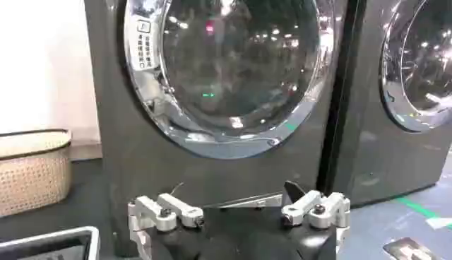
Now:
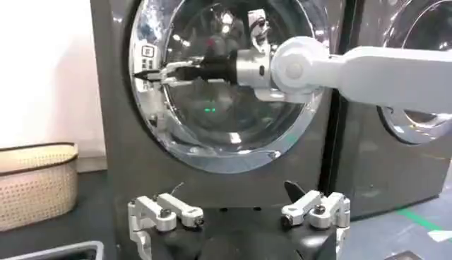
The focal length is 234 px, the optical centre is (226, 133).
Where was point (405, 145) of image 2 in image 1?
[407, 132]
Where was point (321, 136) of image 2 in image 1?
[323, 123]
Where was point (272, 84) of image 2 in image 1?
moved
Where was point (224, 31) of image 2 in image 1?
[223, 12]
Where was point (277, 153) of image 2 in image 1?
[276, 141]
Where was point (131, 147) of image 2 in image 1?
[127, 131]
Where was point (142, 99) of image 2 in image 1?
[139, 82]
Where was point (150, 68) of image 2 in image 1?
[147, 45]
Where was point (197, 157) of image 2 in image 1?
[196, 143]
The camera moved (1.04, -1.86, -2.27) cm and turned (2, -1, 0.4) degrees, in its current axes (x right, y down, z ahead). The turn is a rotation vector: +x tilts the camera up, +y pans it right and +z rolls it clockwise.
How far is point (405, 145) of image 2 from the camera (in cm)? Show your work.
Match in image 1: (407, 132)
Lens distortion: small
Without the rotation = (407, 132) rotated by (-2, 1, -0.4) degrees = (414, 139)
Parallax in x = 414 − 405 = 9 px, too small to triangulate
Depth ≈ 91.2 cm
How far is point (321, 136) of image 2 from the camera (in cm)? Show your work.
Match in image 1: (323, 123)
Lens distortion: small
Without the rotation = (323, 123) rotated by (-2, 1, -0.4) degrees = (328, 130)
Parallax in x = 328 − 321 = 7 px, too small to triangulate
Depth ≈ 79.9 cm
